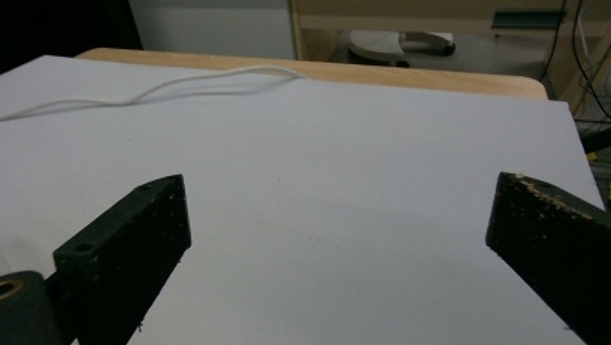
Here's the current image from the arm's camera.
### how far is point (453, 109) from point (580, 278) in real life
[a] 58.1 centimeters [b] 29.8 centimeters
[b]

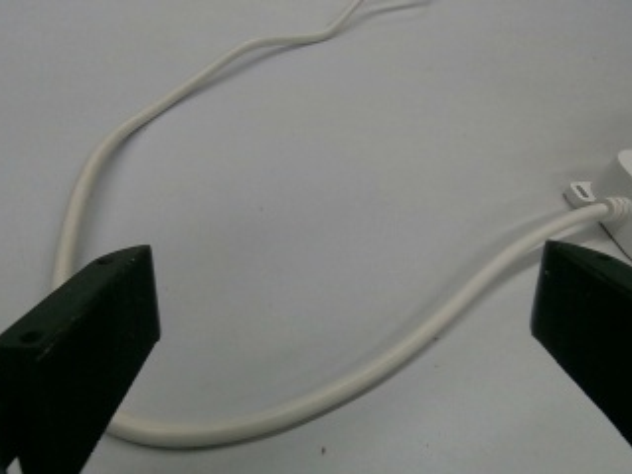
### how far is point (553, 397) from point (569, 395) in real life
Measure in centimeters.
0.7 centimeters

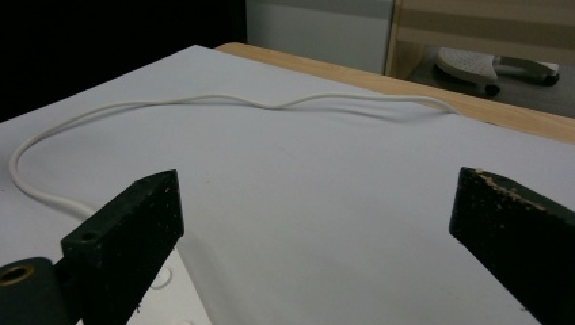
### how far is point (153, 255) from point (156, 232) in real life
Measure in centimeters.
0.6 centimeters

